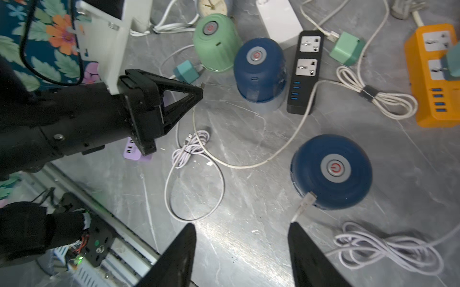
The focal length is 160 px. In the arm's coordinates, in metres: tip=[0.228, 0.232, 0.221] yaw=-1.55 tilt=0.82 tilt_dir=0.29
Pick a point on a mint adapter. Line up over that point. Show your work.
Mint adapter: pixel (347, 48)
Going straight down, the gripper lands at: (270, 208)
Gap right in the image ~ 0.155 m
Gap up in the image ~ 0.256 m
Image right, in the arm's axes = (cos(yaw), sin(yaw)) = (cos(-1.55), sin(-1.55)) = (0.021, -1.000)
Image up, in the arm's axes = (-sin(yaw), cos(yaw)) = (1.000, 0.021)
Move = gap right * image right + gap up * image up = 0.155 * (0.021, -1.000) + 0.256 * (1.000, 0.021) = (0.259, -0.150) m
Goal = tip + move = (0.228, 0.232) + (0.259, -0.150) = (0.487, 0.082) m
Length of the move = sqrt(0.259**2 + (-0.150)**2) = 0.299 m
Already lined up (within 0.02 m)? 0.299 >= 0.02, so no
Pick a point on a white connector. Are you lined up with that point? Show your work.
White connector: pixel (307, 200)
Going straight down, the gripper lands at: (270, 208)
Gap right in the image ~ 0.051 m
Gap up in the image ~ 0.015 m
Image right, in the arm's axes = (cos(yaw), sin(yaw)) = (cos(-1.55), sin(-1.55)) = (0.021, -1.000)
Image up, in the arm's axes = (-sin(yaw), cos(yaw)) = (1.000, 0.021)
Move = gap right * image right + gap up * image up = 0.051 * (0.021, -1.000) + 0.015 * (1.000, 0.021) = (0.016, -0.051) m
Goal = tip + move = (0.228, 0.232) + (0.016, -0.051) = (0.244, 0.181) m
Length of the move = sqrt(0.016**2 + (-0.051)**2) = 0.053 m
Lined up (within 0.02 m)? 0.053 >= 0.02, so no
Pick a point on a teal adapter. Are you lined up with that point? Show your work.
Teal adapter: pixel (186, 72)
Going straight down, the gripper lands at: (270, 208)
Gap right in the image ~ -0.171 m
Gap up in the image ~ 0.273 m
Image right, in the arm's axes = (cos(yaw), sin(yaw)) = (cos(-1.55), sin(-1.55)) = (0.021, -1.000)
Image up, in the arm's axes = (-sin(yaw), cos(yaw)) = (1.000, 0.021)
Move = gap right * image right + gap up * image up = -0.171 * (0.021, -1.000) + 0.273 * (1.000, 0.021) = (0.269, 0.177) m
Goal = tip + move = (0.228, 0.232) + (0.269, 0.177) = (0.497, 0.409) m
Length of the move = sqrt(0.269**2 + 0.177**2) = 0.322 m
Lined up (within 0.02 m)? 0.322 >= 0.02, so no
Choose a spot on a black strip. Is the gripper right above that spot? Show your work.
Black strip: pixel (304, 72)
Going straight down, the gripper lands at: (270, 208)
Gap right in the image ~ 0.080 m
Gap up in the image ~ 0.223 m
Image right, in the arm's axes = (cos(yaw), sin(yaw)) = (cos(-1.55), sin(-1.55)) = (0.021, -1.000)
Image up, in the arm's axes = (-sin(yaw), cos(yaw)) = (1.000, 0.021)
Move = gap right * image right + gap up * image up = 0.080 * (0.021, -1.000) + 0.223 * (1.000, 0.021) = (0.225, -0.075) m
Goal = tip + move = (0.228, 0.232) + (0.225, -0.075) = (0.453, 0.157) m
Length of the move = sqrt(0.225**2 + (-0.075)**2) = 0.237 m
Lined up (within 0.02 m)? 0.237 >= 0.02, so no
